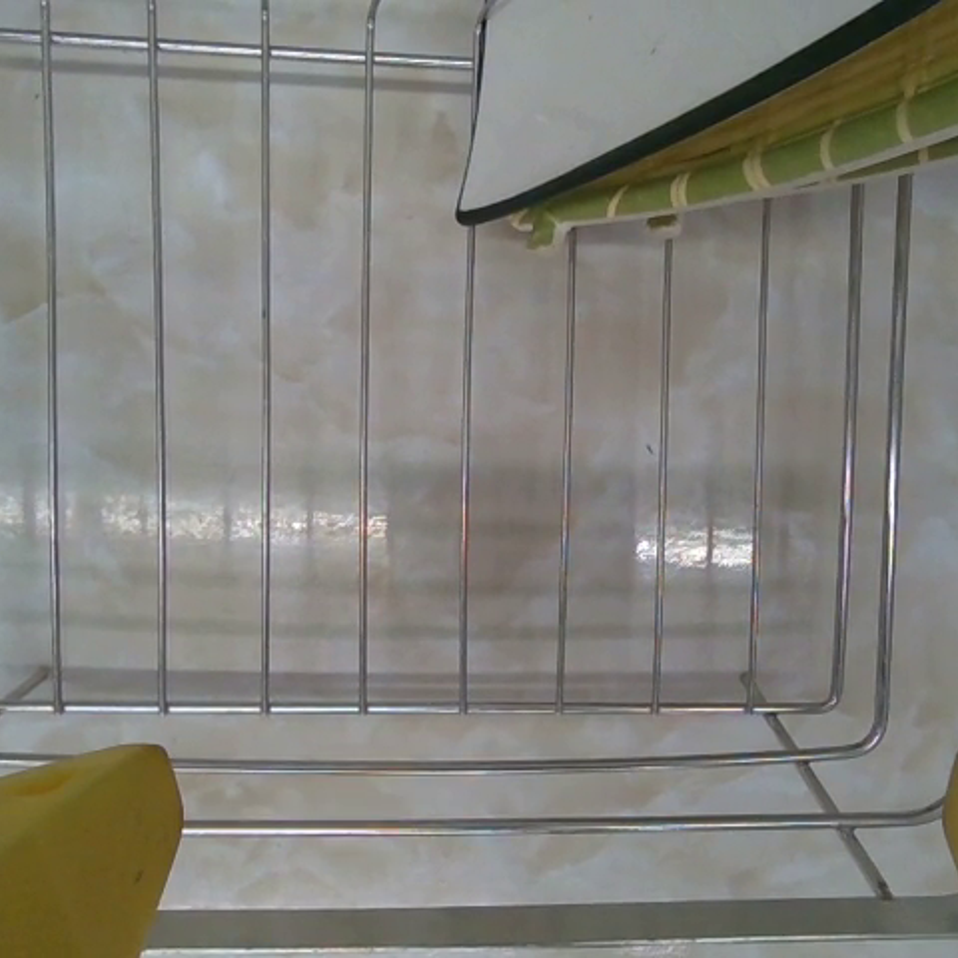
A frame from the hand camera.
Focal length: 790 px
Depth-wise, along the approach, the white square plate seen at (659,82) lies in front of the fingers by 10.8cm.
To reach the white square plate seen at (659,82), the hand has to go right.
